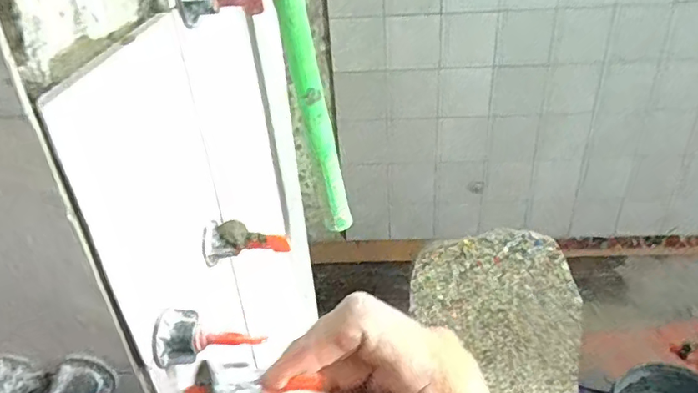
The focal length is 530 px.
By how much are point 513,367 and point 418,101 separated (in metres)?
0.79

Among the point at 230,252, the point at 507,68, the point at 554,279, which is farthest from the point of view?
the point at 507,68

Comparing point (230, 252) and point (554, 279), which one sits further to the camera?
point (554, 279)

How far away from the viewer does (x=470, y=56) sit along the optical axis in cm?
148.5

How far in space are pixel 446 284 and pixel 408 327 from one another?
1.01 metres

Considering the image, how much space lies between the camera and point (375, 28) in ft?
4.85

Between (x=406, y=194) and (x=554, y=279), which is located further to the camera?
(x=406, y=194)

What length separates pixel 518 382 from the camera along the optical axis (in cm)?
125.2

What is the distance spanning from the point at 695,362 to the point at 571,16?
50.75 inches

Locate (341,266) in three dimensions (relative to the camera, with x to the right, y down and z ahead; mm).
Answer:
(-25, 251, 1906)

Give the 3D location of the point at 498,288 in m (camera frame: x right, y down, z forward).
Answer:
(0.338, 0.208, 1.201)

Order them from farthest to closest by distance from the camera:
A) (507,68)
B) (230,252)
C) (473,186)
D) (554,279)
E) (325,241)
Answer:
1. (325,241)
2. (473,186)
3. (507,68)
4. (554,279)
5. (230,252)

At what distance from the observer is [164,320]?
29.6cm

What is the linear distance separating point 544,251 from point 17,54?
1.11 metres

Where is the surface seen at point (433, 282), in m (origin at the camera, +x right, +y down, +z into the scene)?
(0.188, 0.191, 1.177)

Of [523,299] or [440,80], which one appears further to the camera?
[440,80]

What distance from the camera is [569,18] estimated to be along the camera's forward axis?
141.6 centimetres

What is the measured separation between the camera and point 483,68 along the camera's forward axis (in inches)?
59.02

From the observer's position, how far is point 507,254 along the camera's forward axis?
1.17 meters

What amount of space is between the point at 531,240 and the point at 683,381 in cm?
62.7

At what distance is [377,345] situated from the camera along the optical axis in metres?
0.20

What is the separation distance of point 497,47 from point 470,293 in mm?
695

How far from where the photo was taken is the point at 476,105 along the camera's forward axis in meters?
1.55
